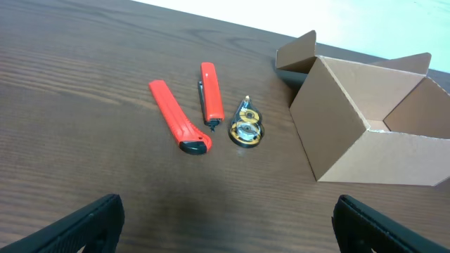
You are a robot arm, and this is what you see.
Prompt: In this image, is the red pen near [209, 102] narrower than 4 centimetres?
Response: Yes.

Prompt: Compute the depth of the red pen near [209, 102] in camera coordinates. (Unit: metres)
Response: Roughly 0.294 metres.

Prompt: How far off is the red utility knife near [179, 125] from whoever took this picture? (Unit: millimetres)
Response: Roughly 278 millimetres.

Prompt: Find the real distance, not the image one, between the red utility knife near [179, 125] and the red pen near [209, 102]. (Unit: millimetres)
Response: Roughly 49 millimetres.

